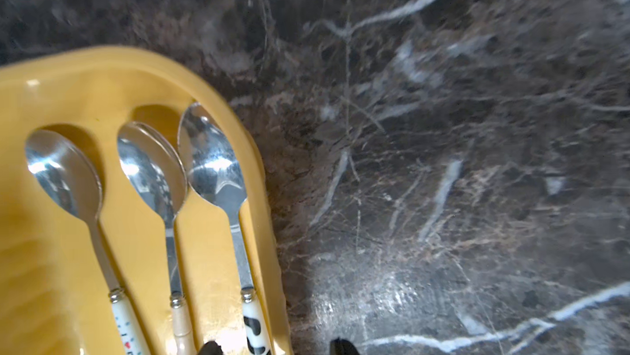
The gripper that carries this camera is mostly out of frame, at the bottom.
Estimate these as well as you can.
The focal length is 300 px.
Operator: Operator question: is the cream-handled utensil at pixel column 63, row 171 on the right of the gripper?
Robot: no
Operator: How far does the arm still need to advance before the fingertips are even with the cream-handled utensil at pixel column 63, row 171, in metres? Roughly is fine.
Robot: about 0.08 m
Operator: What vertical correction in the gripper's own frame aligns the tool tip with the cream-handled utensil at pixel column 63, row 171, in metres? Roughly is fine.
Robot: 0.02 m up
